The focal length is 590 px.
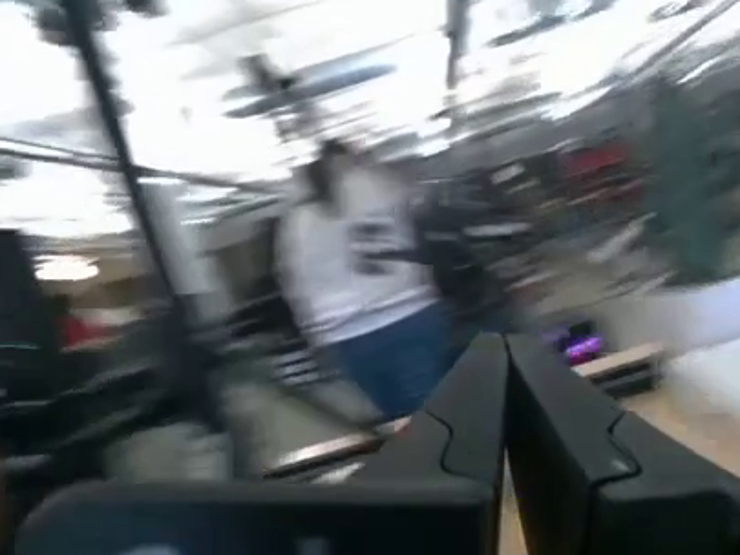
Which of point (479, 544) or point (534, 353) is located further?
point (534, 353)

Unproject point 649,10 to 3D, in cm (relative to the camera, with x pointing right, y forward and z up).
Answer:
(172.4, 343.6, 165.8)

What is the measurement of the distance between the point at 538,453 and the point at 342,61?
12.301 ft

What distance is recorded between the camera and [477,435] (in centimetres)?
6.6

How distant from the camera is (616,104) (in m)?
3.397

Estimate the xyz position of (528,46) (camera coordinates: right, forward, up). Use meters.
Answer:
(0.983, 3.544, 1.430)

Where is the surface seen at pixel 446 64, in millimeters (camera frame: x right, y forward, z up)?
(472, 3563, 1298)

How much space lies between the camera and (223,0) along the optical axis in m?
3.541

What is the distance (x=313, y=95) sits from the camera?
3.580 metres

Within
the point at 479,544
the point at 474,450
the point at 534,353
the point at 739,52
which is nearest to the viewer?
the point at 479,544

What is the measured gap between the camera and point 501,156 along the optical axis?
346.4 cm

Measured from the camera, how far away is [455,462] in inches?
2.38

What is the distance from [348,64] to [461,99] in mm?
711

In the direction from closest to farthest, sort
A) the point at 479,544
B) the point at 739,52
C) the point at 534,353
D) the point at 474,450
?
the point at 479,544 → the point at 474,450 → the point at 534,353 → the point at 739,52

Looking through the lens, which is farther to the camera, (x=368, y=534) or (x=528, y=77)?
(x=528, y=77)

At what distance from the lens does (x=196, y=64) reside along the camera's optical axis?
353.8cm

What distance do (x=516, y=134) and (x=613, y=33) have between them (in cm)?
89.4

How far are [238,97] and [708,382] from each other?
352.2 centimetres

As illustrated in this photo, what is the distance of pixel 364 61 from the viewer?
11.767 feet

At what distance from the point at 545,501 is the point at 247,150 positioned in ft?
11.838

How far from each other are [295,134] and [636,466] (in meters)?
3.623

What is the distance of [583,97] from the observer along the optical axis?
3.440 metres

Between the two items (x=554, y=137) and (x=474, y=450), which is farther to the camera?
(x=554, y=137)
